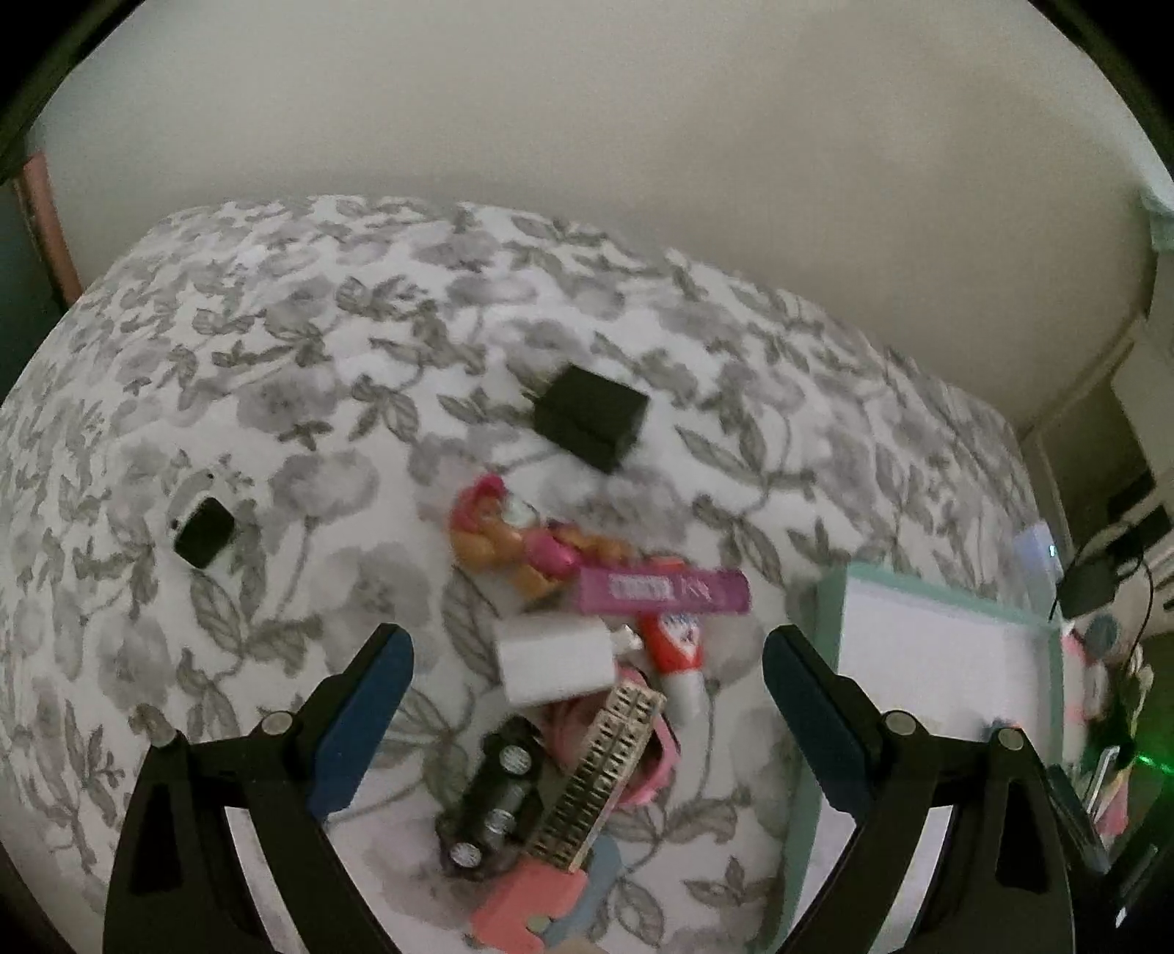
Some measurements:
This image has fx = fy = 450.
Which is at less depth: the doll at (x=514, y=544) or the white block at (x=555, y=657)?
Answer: The white block.
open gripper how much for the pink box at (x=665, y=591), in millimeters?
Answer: 19 mm.
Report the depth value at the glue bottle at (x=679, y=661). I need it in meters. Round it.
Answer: 0.19 m.
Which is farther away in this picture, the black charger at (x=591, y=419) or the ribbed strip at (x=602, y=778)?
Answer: The black charger.
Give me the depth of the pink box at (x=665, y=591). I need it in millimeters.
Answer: 185 mm.
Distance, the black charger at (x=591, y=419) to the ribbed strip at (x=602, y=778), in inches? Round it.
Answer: 7 in.
